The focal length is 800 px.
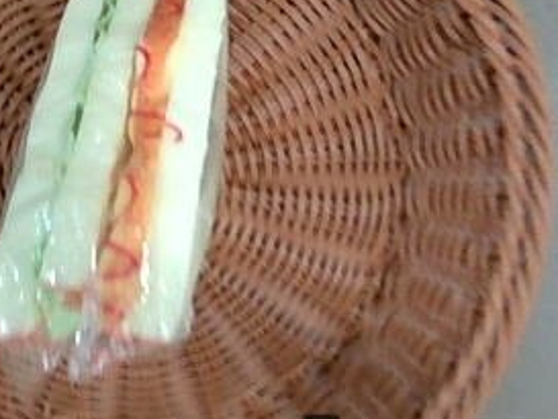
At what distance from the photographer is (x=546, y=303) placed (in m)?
0.34

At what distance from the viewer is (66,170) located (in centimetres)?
20.9

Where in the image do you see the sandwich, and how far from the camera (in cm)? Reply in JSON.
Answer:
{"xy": [119, 154], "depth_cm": 21.5}

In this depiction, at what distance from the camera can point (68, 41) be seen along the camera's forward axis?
0.785 feet

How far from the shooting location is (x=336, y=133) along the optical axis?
0.30m

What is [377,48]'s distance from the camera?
30.0 cm

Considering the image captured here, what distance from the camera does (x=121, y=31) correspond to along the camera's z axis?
238 mm

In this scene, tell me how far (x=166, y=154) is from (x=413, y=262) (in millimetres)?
126

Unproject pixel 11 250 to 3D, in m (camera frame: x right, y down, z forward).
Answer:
(-0.068, 0.011, 0.196)

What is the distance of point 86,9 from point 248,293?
0.13 meters

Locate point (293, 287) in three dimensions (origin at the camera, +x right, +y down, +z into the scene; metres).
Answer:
(0.005, 0.030, 0.314)

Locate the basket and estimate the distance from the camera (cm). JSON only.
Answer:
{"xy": [411, 170], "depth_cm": 30.7}

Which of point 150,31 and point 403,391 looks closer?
point 150,31

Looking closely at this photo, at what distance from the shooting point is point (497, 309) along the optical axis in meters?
0.28

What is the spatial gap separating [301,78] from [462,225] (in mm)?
78

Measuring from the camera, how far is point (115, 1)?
246 millimetres

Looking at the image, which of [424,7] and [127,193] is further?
[424,7]

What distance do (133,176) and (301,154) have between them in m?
0.10

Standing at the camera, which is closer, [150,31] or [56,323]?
[56,323]
